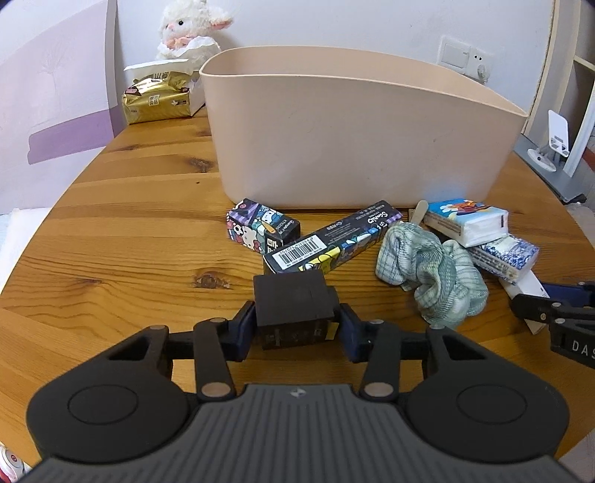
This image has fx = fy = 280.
The span of the small black box at pixel x=294, y=304 from edge to edge is 4.2 cm.
Comparing the green scrunchie at pixel x=431, y=276 and the beige tub at pixel x=353, y=133, the more distant object is the beige tub.
The camera sees the cartoon box at pixel x=262, y=230 at a depth of 18.8 cm.
Between the long black barcode box at pixel x=333, y=243 and the gold tissue pack at pixel x=158, y=98, the nearer to the camera turns out to be the long black barcode box.
The camera sees the small black box at pixel x=294, y=304 at a depth of 13.4 cm.
